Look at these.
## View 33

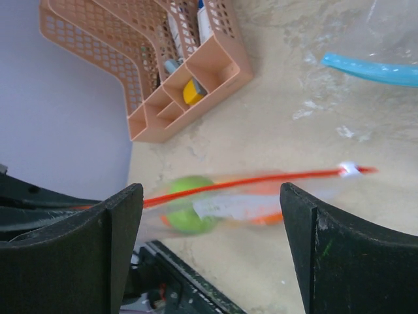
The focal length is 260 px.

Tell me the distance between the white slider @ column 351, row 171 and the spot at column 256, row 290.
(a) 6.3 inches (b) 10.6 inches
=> (b)
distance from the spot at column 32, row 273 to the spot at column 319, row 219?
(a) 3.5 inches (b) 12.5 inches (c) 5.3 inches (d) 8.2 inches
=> (a)
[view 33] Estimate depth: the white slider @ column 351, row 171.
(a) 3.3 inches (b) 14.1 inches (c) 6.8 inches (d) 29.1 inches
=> (b)
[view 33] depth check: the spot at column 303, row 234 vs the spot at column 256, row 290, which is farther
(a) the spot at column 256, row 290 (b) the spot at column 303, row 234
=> (a)
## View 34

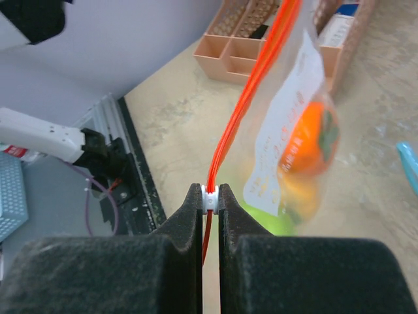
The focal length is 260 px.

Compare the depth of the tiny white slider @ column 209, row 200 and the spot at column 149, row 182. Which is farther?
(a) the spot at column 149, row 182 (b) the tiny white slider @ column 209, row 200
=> (a)
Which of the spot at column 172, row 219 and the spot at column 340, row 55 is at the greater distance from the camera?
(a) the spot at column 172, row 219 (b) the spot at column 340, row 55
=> (b)
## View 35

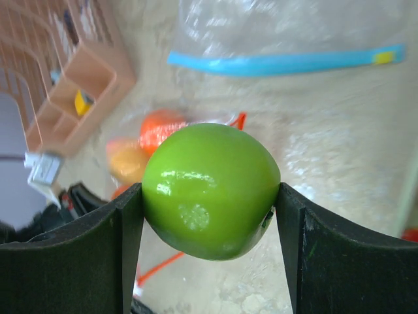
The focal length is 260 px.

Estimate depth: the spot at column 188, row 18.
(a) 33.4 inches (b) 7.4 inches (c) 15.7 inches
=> (c)
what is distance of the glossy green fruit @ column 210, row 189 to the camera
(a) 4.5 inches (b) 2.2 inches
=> (a)
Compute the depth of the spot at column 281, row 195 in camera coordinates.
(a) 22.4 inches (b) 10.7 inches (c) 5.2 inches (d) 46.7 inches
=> (c)
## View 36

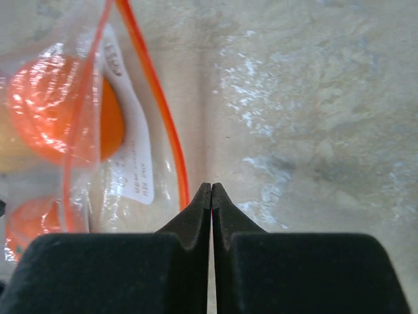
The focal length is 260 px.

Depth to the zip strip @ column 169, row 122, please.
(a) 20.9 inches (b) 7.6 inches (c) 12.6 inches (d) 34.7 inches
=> (b)
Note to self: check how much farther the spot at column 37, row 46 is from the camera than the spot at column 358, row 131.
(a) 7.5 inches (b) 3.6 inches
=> (b)
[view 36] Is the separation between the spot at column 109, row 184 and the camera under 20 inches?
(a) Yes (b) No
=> (a)
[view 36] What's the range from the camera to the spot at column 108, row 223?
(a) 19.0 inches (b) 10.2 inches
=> (b)
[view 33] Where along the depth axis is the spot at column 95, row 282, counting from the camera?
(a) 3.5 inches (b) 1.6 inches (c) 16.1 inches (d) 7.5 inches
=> (a)
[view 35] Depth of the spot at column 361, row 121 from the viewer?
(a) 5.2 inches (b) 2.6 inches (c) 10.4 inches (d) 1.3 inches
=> (c)
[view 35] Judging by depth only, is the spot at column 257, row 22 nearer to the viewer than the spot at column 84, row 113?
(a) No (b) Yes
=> (b)
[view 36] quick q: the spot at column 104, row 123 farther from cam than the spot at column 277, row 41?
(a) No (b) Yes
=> (b)
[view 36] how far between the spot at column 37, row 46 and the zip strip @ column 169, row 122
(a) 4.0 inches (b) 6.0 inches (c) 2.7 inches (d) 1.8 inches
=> (b)
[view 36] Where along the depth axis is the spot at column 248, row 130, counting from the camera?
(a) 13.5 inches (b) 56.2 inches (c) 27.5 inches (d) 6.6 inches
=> (d)
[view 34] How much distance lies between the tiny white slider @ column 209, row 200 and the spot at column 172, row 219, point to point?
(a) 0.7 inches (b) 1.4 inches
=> (b)
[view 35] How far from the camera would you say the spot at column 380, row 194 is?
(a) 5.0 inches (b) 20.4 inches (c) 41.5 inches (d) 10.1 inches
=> (d)
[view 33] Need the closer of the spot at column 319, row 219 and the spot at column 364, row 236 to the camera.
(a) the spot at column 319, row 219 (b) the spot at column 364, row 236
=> (b)
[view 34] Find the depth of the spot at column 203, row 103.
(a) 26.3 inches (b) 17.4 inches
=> (a)
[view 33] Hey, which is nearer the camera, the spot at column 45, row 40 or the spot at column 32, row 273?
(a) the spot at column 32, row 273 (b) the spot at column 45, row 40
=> (a)
